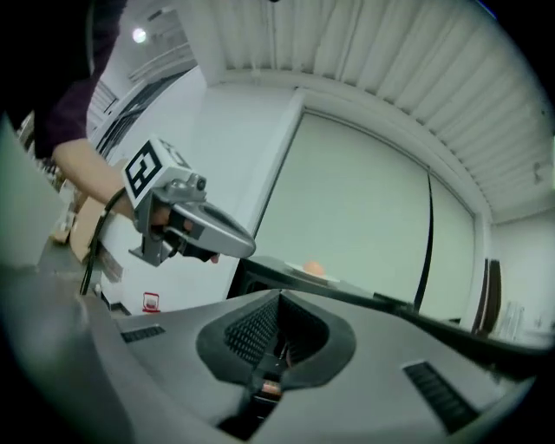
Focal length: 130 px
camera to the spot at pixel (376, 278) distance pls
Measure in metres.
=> 0.936 m
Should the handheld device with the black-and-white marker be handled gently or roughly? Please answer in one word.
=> Gently
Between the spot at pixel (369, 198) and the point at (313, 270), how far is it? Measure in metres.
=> 1.086 m
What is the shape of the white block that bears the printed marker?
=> It is roughly cube-shaped.
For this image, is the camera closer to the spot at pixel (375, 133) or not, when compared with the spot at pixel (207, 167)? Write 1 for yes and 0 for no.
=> 0
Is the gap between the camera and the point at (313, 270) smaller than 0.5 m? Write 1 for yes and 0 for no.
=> 1
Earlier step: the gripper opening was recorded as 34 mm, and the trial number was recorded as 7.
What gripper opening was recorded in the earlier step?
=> 34 mm
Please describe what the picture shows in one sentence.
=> A fisheye view from a gripper shows its grey body and dark textured fingers in the foreground, with a person's arm and a second handheld device carrying a black-and-white marker in a white room.
